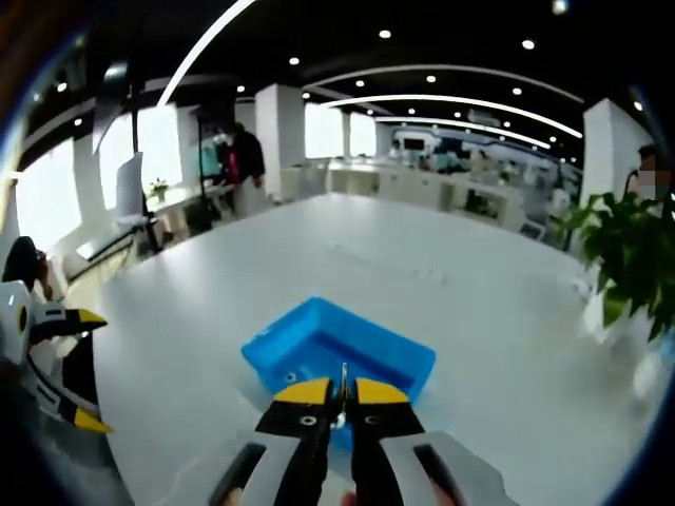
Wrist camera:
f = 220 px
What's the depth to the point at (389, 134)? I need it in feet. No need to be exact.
roughly 15 feet
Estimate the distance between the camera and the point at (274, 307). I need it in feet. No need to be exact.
roughly 1 foot
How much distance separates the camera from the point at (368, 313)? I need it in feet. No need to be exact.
roughly 1 foot
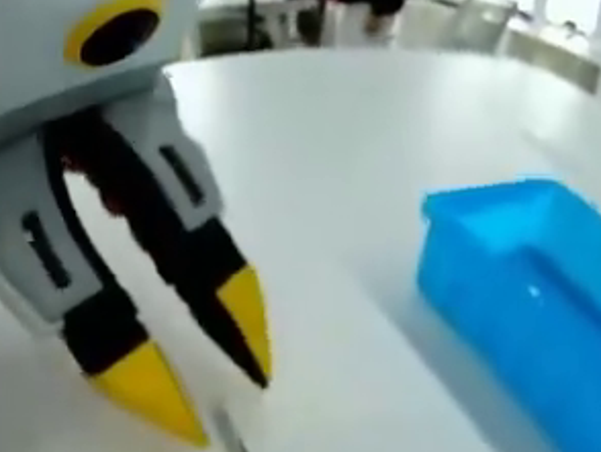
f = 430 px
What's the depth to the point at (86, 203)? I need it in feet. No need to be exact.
roughly 1 foot
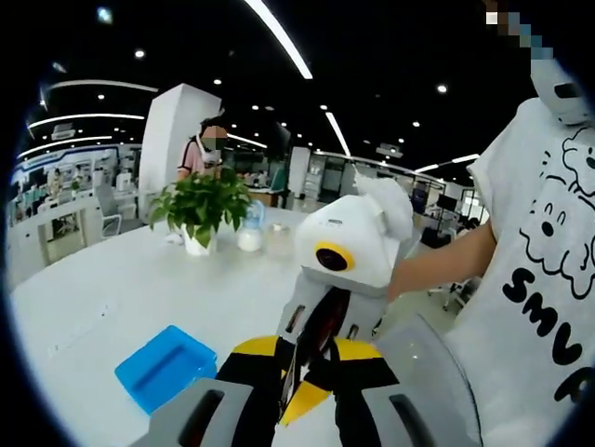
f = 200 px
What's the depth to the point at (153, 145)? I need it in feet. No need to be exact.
roughly 6 feet
